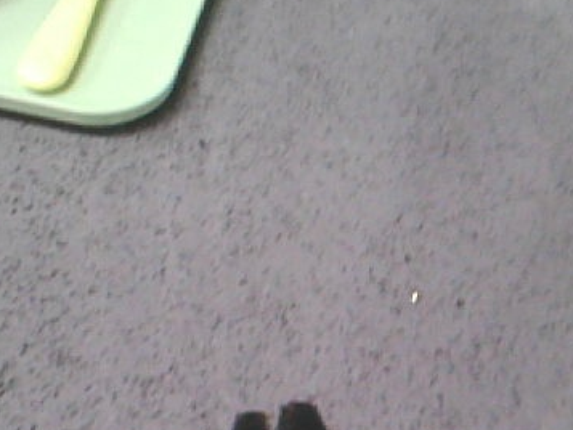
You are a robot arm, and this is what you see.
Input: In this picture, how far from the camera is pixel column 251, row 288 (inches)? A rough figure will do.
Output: Around 11 in.
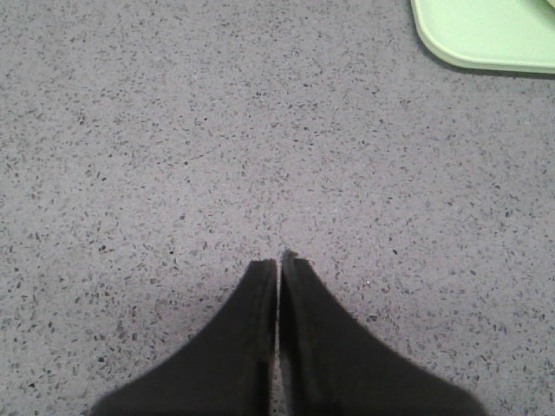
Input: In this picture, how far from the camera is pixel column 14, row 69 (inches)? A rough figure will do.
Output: Around 10 in.
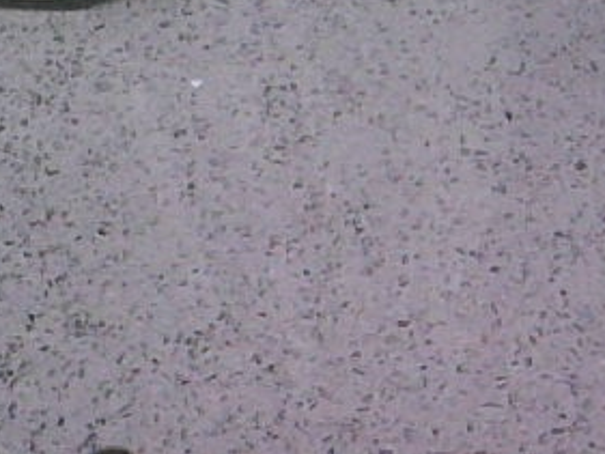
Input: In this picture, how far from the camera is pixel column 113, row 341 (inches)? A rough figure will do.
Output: Around 11 in.
